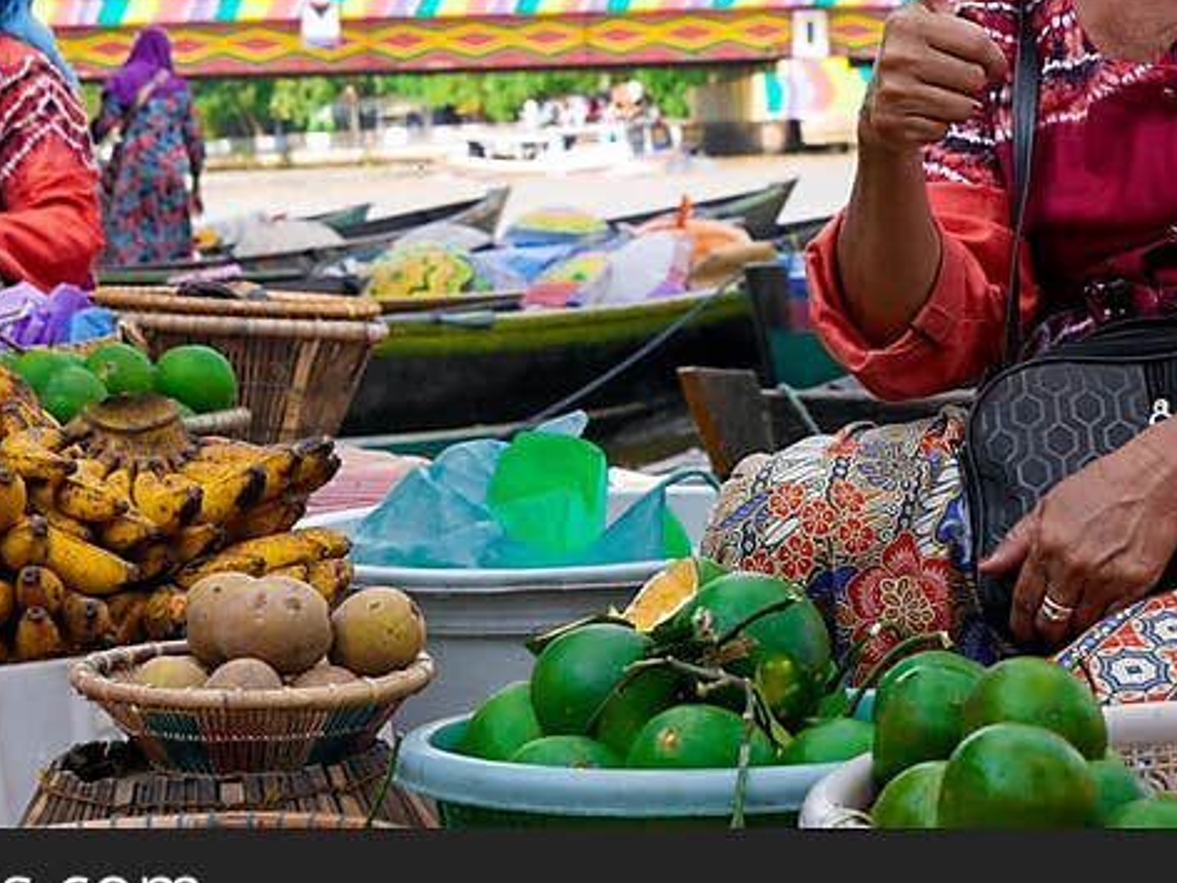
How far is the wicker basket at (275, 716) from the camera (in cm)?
206.8
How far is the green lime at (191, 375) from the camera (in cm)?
362.5
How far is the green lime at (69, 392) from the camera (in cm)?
331.8
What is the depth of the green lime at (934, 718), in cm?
172.2
